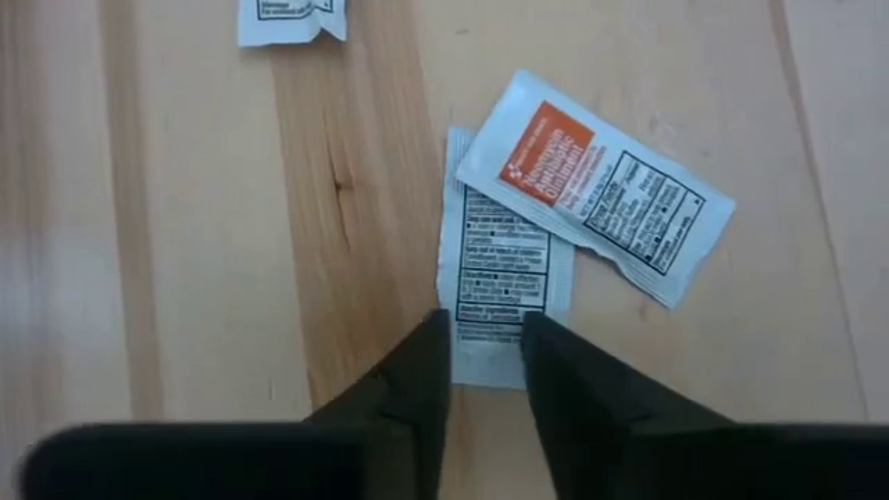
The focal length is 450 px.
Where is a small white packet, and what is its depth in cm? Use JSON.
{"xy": [275, 21], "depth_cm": 8.5}
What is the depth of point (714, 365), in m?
0.09
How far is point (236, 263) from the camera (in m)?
0.08
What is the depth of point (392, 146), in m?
0.08
